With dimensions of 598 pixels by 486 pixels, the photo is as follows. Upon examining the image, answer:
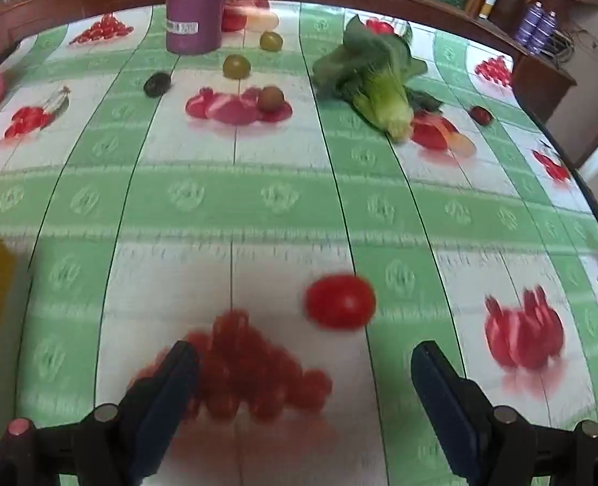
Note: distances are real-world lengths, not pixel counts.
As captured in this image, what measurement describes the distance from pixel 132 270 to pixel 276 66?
0.25 metres

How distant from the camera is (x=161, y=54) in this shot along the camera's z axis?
298 millimetres

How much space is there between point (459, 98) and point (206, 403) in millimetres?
417

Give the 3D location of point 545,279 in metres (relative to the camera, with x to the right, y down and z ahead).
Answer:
(0.198, 0.027, 0.214)

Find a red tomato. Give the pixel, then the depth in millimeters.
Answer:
[340, 301], 145 millimeters

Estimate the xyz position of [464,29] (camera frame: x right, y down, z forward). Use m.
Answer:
(0.617, -0.816, 0.954)

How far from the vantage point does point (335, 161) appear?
0.23m

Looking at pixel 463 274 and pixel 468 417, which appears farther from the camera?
pixel 463 274

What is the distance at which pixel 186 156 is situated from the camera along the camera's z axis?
0.21 metres

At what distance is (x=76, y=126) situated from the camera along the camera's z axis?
0.22 meters

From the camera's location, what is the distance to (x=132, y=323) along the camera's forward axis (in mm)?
145

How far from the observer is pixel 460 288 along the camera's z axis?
0.634 feet

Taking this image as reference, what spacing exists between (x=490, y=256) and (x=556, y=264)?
8.7 centimetres

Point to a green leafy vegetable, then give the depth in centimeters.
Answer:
(377, 86), 24.8 centimeters

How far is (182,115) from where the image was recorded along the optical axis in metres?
0.24

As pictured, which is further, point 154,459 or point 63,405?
point 63,405

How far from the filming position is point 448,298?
18.7cm

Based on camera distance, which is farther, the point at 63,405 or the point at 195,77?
the point at 195,77

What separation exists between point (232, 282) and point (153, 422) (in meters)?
0.10
